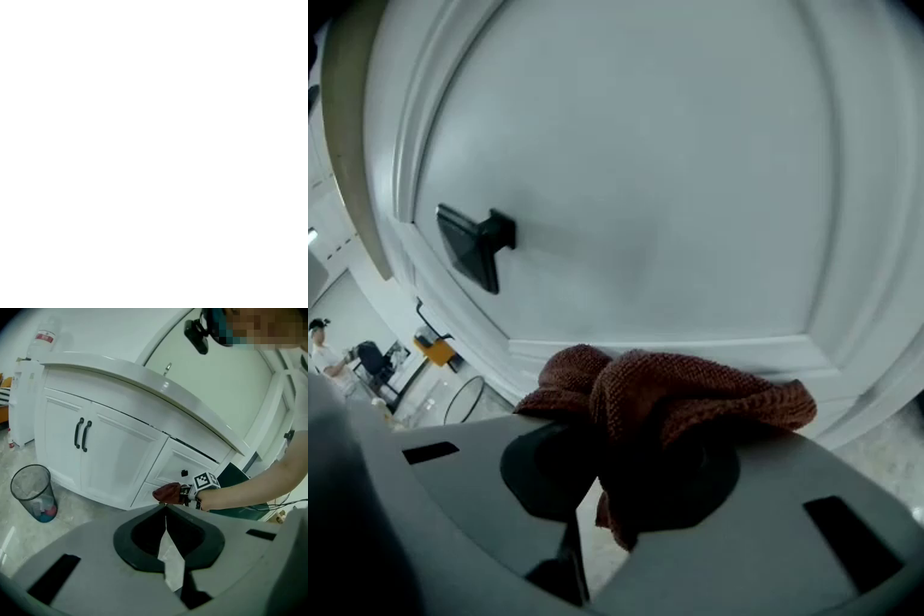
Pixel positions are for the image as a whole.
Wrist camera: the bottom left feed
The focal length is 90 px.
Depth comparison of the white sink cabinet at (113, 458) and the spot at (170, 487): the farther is the spot at (170, 487).
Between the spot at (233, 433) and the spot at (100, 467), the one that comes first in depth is the spot at (233, 433).
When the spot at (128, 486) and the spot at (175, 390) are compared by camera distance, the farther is the spot at (128, 486).
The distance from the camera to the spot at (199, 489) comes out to 29 cm.
